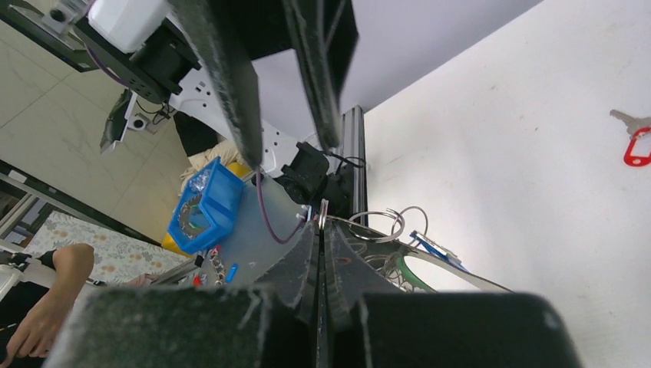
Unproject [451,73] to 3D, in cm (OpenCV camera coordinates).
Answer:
(24.2, -21.9, 63.9)

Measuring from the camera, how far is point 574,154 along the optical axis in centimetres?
38.2

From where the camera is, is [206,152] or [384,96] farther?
[206,152]

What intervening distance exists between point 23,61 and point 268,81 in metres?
2.493

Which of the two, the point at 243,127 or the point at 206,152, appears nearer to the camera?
the point at 243,127

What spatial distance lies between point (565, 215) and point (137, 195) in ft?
9.259

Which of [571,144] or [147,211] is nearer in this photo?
[571,144]

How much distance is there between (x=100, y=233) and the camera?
224.3 centimetres

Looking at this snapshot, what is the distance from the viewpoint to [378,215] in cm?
54.5

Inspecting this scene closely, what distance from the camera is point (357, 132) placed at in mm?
733

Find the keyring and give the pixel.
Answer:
(384, 222)

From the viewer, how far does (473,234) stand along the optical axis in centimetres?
40.9

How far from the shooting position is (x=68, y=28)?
0.649 meters

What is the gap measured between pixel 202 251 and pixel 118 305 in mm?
938

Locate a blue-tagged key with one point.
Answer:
(430, 244)

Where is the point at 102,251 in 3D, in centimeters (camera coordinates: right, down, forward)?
(-150.5, 43.3, 221.1)

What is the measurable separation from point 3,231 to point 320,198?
2.632 m

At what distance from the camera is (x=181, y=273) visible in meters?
0.910

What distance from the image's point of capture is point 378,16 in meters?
0.660
